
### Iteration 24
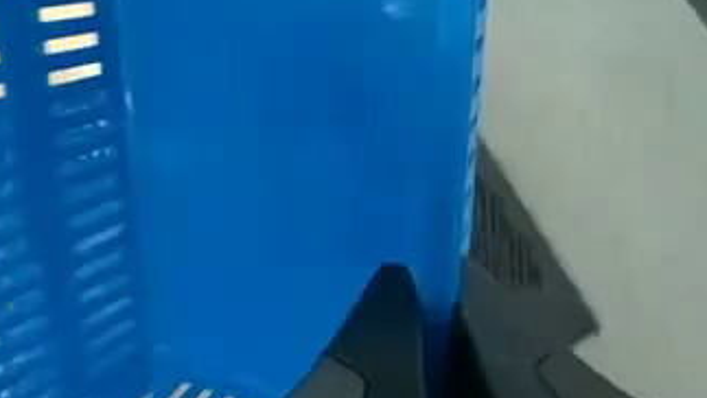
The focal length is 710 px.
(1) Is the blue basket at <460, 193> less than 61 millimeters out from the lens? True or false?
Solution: False
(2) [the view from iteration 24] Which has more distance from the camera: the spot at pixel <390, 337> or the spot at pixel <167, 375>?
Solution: The spot at pixel <167, 375>

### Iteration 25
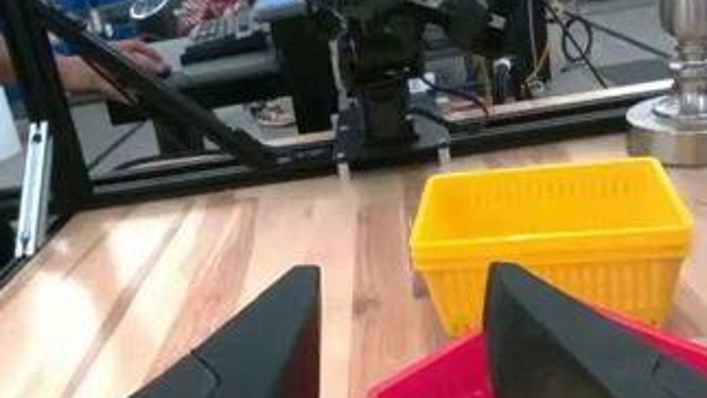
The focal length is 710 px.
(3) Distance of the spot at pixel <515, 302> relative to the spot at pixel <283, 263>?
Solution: 491 millimeters
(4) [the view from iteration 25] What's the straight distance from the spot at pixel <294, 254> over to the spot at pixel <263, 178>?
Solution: 219 millimeters
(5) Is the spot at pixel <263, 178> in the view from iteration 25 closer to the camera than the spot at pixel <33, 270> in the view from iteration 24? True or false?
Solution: False
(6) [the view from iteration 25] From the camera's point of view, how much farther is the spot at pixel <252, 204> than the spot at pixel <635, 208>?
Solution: 243 millimeters
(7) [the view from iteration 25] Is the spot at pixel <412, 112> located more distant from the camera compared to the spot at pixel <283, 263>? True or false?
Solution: True
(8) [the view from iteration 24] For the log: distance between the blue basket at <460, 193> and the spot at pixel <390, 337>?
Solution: 21 millimeters
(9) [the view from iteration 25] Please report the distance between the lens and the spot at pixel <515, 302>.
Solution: 92 millimeters
